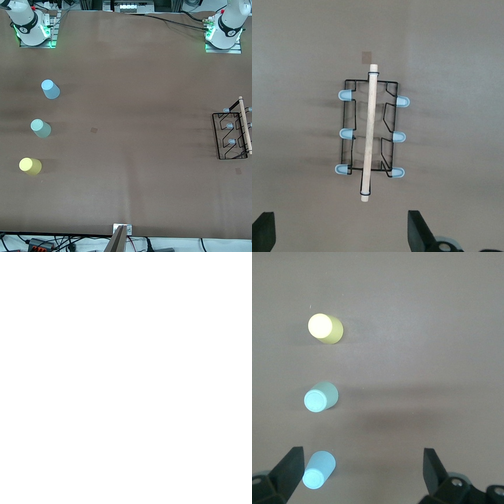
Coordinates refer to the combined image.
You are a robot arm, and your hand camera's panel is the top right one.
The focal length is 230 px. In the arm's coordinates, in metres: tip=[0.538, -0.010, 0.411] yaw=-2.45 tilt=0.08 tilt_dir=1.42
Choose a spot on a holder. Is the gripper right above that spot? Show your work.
Holder: at (348, 133)
Going straight down, the gripper lands at: (362, 131)
Error right in the image ≈ -0.032 m
Error up in the image ≈ 0.003 m
Image right, in the arm's axes = (cos(yaw), sin(yaw)) = (cos(-2.45), sin(-2.45)) = (-0.770, -0.638)
Image up, in the arm's axes = (-sin(yaw), cos(yaw)) = (0.638, -0.770)
Move = error right × image right + error up × image up = -0.032 × (-0.770, -0.638) + 0.003 × (0.638, -0.770) = (0.027, 0.018) m
Target = tip + move = (0.538, -0.010) + (0.027, 0.018) = (0.565, 0.008) m
Distance to move = √(0.027² + 0.018²) = 0.032 m
Lined up (within 0.02 m)? 0.032 ≥ 0.02, so no
